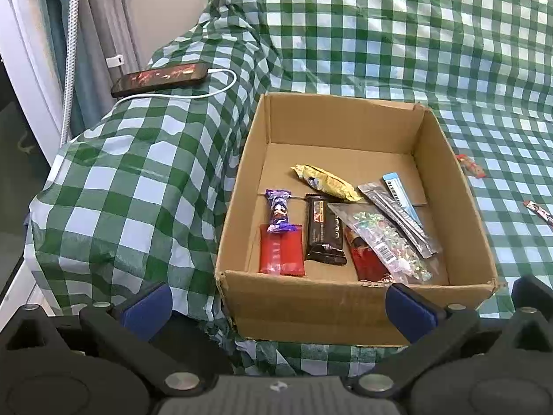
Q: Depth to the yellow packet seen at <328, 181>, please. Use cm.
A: About 47.3 centimeters.
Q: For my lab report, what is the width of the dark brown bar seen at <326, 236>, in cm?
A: I'd estimate 4.9 centimeters.
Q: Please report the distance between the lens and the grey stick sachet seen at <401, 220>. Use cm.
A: About 43.7 centimeters from the camera.
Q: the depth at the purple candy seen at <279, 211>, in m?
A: Close to 0.433 meters.
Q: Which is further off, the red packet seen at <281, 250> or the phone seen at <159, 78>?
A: Probably the phone.
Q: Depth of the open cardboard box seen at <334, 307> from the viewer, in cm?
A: It's roughly 30.4 centimeters from the lens.
